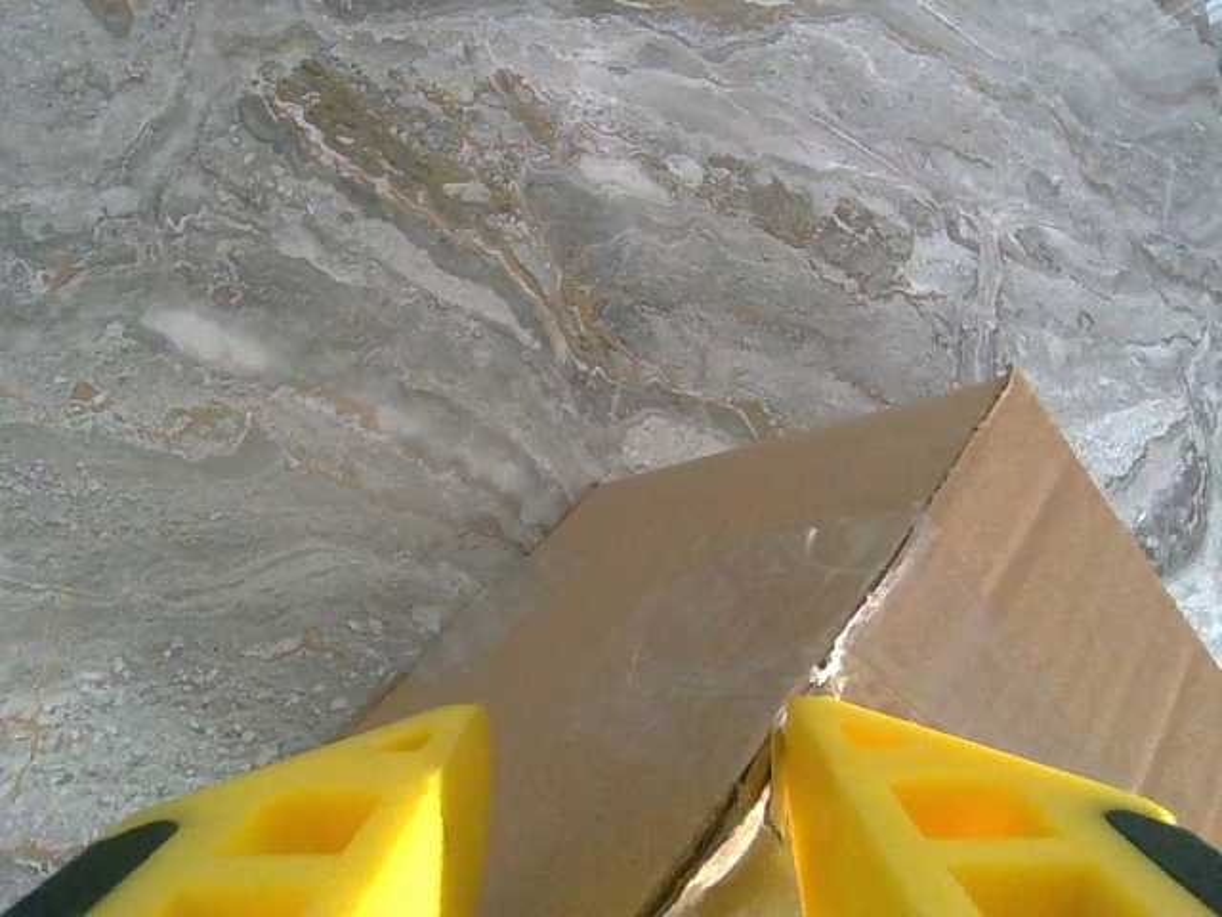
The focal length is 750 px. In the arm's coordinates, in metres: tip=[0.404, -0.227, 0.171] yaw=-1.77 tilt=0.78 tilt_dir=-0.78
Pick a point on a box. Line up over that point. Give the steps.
Box: at (923, 562)
Spot straight below the gripper: (392, 655)
Error right in the image ≈ 0.040 m
Error up in the image ≈ 0.022 m
Image right, in the arm's axes = (cos(yaw), sin(yaw)) = (cos(-1.77), sin(-1.77)) = (-0.198, -0.980)
Image up, in the arm's axes = (-sin(yaw), cos(yaw)) = (0.980, -0.198)
Move = error right · image right + error up · image up = 0.040 · (-0.198, -0.980) + 0.022 · (0.980, -0.198) = (0.014, -0.044) m
Target = tip + move = (0.404, -0.227) + (0.014, -0.044) = (0.418, -0.271) m
Distance to move = √(0.014² + (-0.044)²) = 0.046 m
Lined up before moving (within 0.02 m)? 0.046 ≥ 0.02, so no
